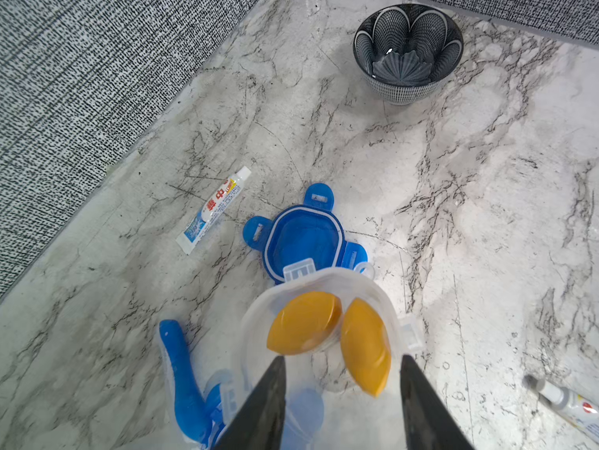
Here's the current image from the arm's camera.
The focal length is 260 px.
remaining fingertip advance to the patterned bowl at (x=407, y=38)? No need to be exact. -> about 306 millimeters
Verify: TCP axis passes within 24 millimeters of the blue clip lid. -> no
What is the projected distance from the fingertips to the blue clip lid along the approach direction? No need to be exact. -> about 170 millimeters
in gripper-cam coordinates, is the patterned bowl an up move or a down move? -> up
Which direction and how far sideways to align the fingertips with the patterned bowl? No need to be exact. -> right by 85 millimeters
